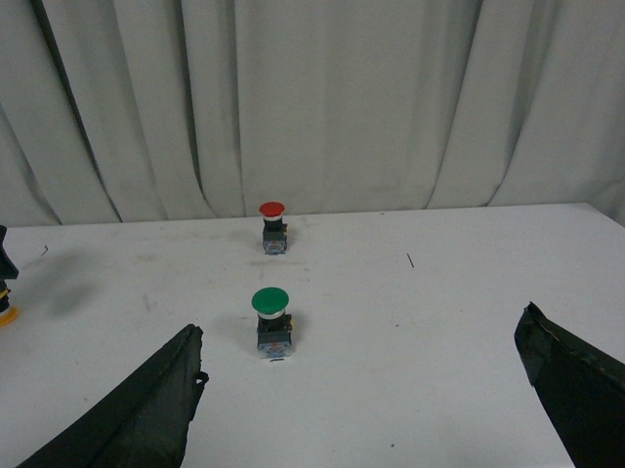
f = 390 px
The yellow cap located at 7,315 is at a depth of 491 millimeters.
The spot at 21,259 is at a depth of 613 millimeters.
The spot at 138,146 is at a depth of 618 millimeters.
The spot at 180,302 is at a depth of 515 millimeters.
